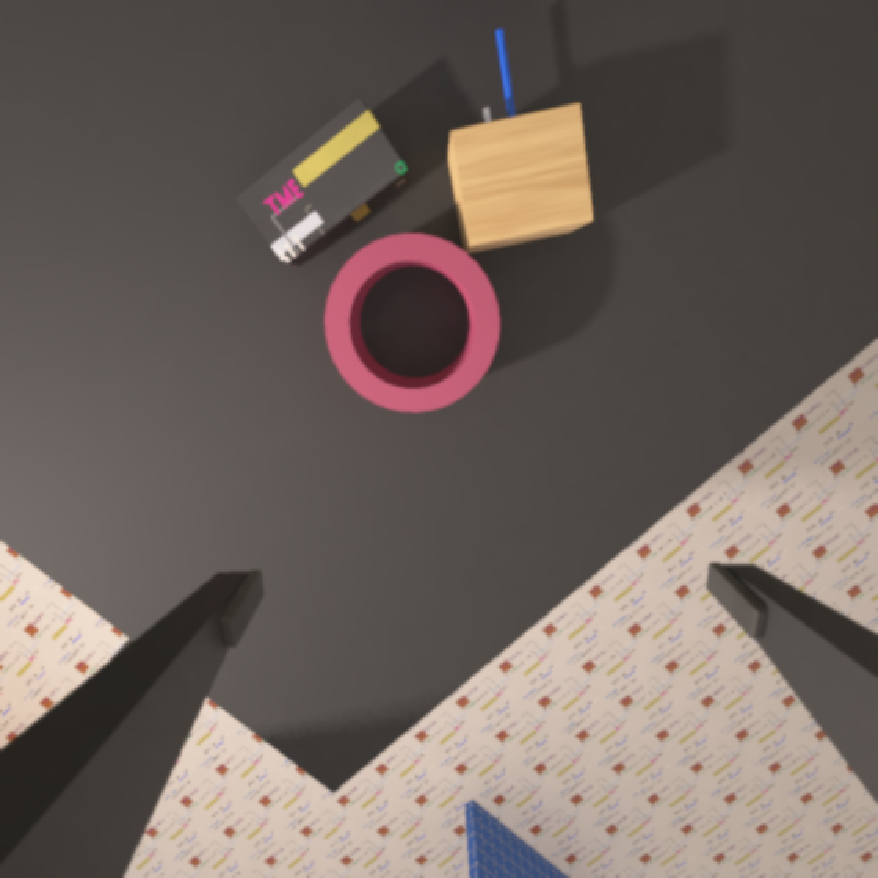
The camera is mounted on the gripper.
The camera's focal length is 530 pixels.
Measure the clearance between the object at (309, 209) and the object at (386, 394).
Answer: About 22 mm
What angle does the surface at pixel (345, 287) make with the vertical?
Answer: About 90°
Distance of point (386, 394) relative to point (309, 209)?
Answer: About 119 mm
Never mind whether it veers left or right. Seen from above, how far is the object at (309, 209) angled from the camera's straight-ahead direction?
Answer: About 58°
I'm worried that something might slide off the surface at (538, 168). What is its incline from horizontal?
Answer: About 0°
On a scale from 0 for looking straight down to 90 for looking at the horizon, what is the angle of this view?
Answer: About 15°
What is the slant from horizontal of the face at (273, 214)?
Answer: About 0°
